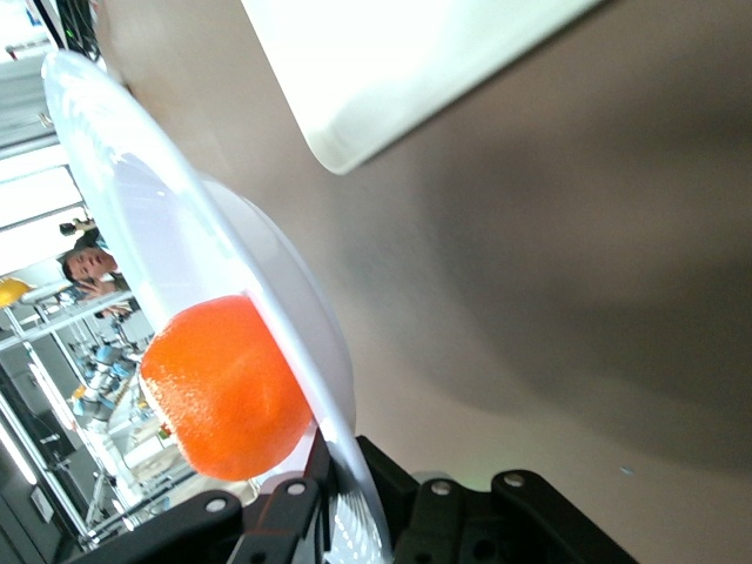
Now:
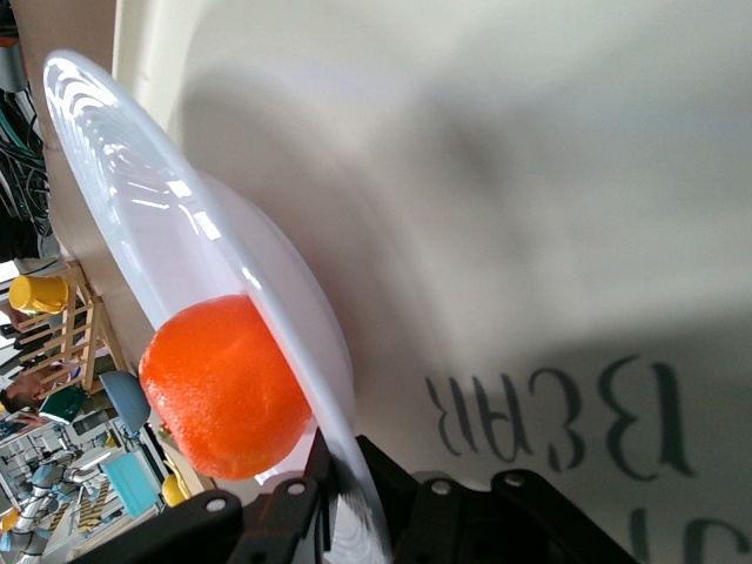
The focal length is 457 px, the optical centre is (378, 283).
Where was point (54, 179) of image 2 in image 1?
out of view
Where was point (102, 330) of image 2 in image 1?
hidden
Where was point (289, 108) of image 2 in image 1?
out of view
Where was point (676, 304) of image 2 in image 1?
out of view
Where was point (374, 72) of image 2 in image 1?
out of view
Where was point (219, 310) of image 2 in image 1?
moved
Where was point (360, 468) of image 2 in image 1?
moved
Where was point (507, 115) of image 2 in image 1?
out of view
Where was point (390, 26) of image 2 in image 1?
out of view
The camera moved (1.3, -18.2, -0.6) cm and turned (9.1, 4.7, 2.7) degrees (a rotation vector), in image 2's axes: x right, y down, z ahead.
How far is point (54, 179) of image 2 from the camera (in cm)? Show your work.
In image 1: out of view, so can't triangulate
Depth ≈ 65.6 cm
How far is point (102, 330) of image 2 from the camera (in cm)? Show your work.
In image 1: hidden, so can't triangulate
Depth ≈ 89.6 cm
